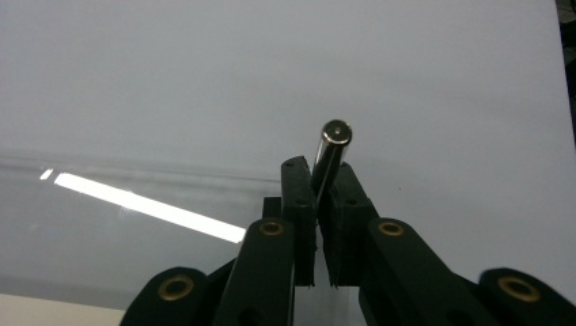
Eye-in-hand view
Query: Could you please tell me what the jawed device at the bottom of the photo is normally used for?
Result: Gripping and holding objects
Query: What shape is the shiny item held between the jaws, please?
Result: A cylinder
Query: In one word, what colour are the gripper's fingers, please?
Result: Black
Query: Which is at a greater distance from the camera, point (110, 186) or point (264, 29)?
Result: Point (264, 29).
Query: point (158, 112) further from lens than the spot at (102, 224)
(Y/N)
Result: Y.
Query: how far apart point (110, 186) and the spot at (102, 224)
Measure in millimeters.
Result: 17 mm.
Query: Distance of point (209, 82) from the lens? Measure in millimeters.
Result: 155 mm.
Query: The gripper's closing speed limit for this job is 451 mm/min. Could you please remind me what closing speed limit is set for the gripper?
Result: The gripper's closing speed limit is 451 mm/min.
